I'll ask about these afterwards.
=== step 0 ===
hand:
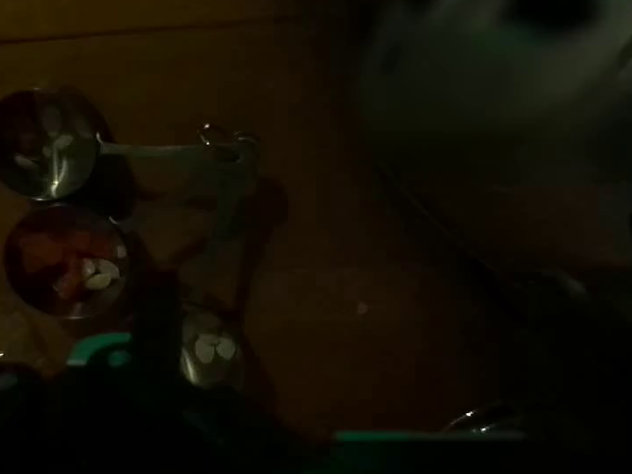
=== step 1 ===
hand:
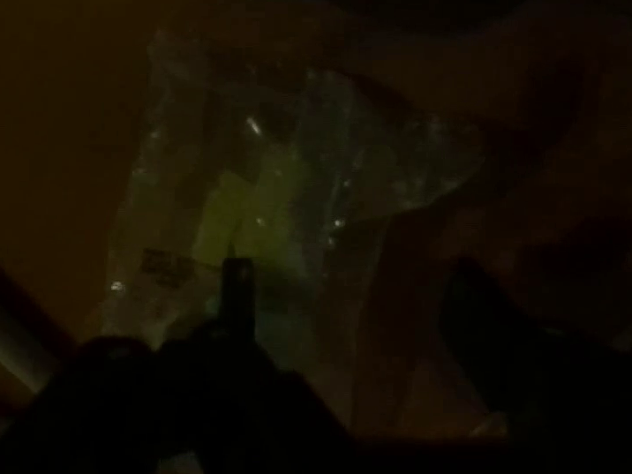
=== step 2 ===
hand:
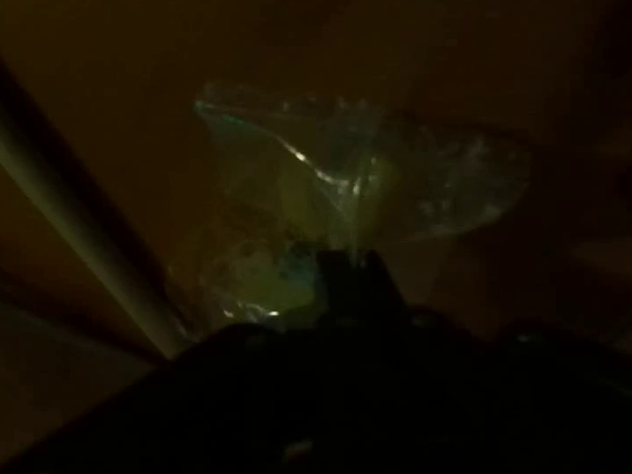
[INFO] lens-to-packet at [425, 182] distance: 188 millimeters.
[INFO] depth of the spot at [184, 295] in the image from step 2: 231 millimeters.
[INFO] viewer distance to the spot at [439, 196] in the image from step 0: 332 millimeters.
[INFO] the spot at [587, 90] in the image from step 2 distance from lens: 207 millimeters.
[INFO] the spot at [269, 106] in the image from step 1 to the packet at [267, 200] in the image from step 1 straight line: 25 millimeters.
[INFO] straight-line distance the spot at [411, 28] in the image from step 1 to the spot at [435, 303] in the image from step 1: 91 millimeters.
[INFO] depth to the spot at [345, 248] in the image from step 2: 169 millimeters.
